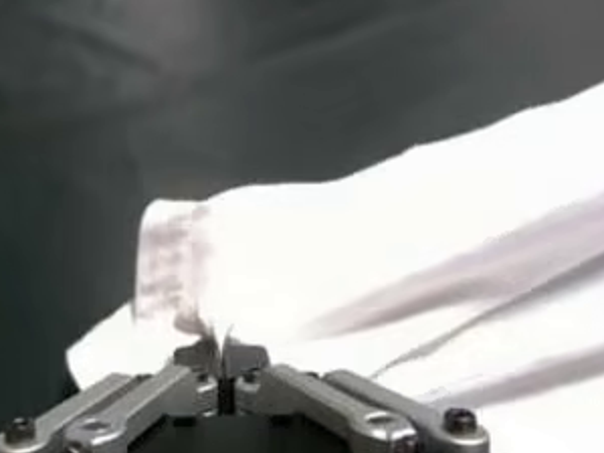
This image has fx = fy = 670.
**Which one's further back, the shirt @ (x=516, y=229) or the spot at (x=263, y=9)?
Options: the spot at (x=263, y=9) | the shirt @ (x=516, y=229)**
the spot at (x=263, y=9)

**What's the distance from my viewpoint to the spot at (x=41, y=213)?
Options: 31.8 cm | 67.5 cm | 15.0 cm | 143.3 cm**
31.8 cm

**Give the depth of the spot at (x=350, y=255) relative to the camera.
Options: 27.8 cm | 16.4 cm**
27.8 cm

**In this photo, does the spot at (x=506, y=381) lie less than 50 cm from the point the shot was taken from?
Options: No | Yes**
Yes

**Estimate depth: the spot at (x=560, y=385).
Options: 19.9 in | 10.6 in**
10.6 in

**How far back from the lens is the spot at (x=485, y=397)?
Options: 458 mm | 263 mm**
263 mm

